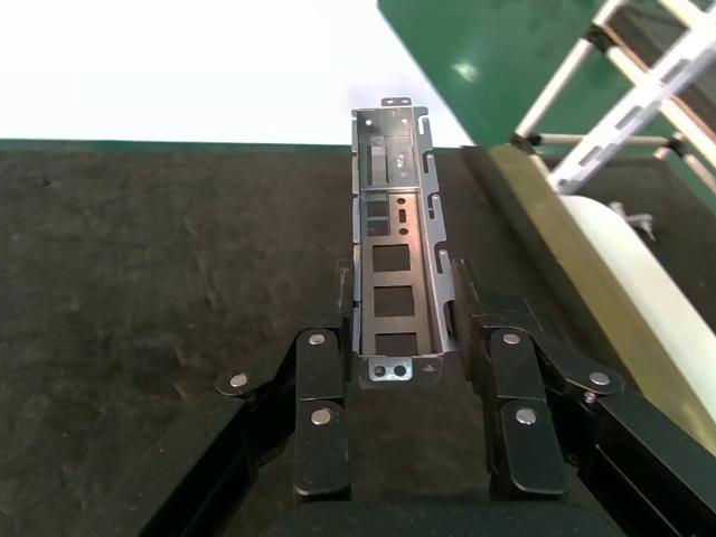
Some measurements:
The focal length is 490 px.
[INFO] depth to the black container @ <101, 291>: 21 cm
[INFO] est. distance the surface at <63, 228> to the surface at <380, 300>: 16 cm
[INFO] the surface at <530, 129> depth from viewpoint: 117 cm
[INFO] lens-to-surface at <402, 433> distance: 22 cm
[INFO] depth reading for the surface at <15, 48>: 34 cm
